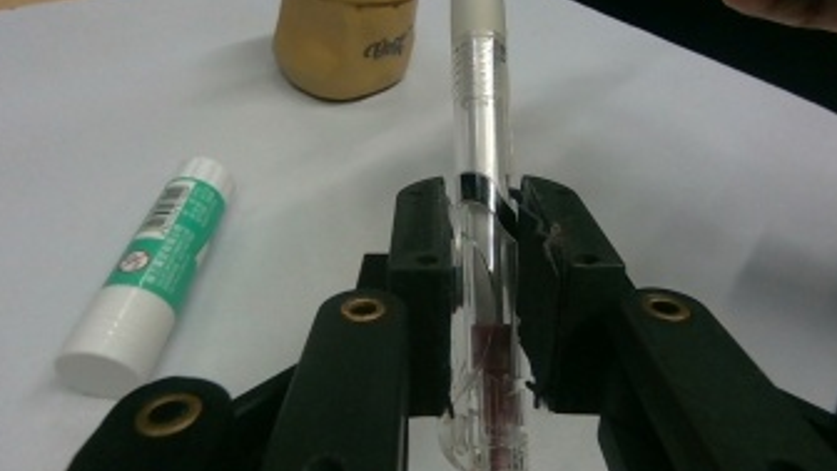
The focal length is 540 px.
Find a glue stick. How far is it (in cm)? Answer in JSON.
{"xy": [113, 347], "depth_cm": 15.6}
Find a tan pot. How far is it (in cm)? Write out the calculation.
Pixel: (345, 38)
Endpoints: (281, 4), (412, 23)
Size in pixels = √((412 - 281)² + (23 - 4)²) = 132 px
True size ≈ 7.3 cm
Depth = focal length · true size / size in pixels = 540 · 7.3 / 132 = 29.9 cm
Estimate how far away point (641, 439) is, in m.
0.063
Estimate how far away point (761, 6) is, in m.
0.192
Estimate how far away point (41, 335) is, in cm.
17.9
